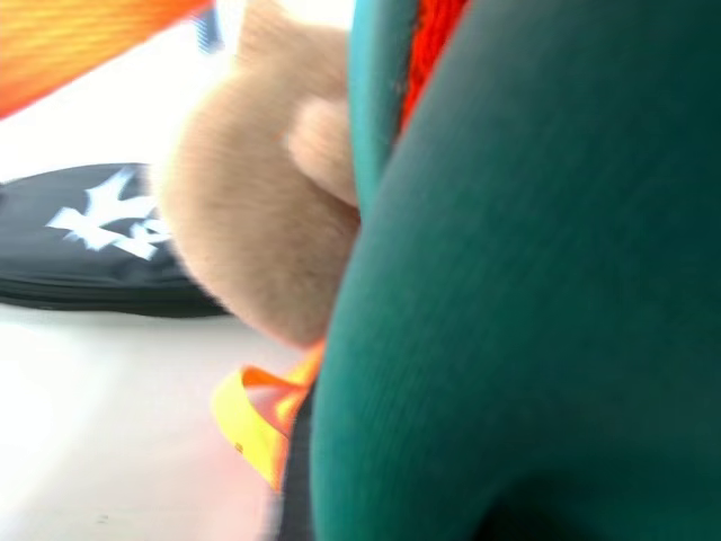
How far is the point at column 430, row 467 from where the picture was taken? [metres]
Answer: 0.059 m
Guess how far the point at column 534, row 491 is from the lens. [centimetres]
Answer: 6.2 cm
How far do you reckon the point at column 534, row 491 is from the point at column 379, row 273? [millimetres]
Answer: 39 mm
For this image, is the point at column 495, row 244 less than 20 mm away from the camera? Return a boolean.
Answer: False
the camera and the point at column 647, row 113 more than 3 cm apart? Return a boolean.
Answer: True
